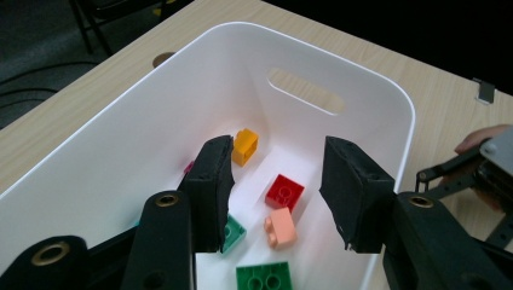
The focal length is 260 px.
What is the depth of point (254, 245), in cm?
27.1
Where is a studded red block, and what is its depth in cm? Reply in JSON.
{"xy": [286, 192], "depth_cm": 28.1}
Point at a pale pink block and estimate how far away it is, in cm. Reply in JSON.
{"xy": [280, 227], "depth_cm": 24.9}
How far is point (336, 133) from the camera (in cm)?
27.5
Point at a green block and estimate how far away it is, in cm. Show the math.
Position in the image: (263, 277)
Edge pixels: (236, 276), (289, 276)
Apparent size = 289 − 236 = 53 px
Real size ≈ 4.7 cm
Distance = focal length × real size / apparent size = 260 × 4.7 / 53 = 23.1 cm
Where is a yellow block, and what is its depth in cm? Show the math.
Position in the image: (245, 146)
Edge pixels: (237, 165), (251, 130)
Apparent size = √((251 − 237)² + (165 − 130)²) = 38 px
Real size ≈ 4.5 cm
Distance = focal length × real size / apparent size = 260 × 4.5 / 38 = 30.8 cm
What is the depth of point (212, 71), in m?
0.257
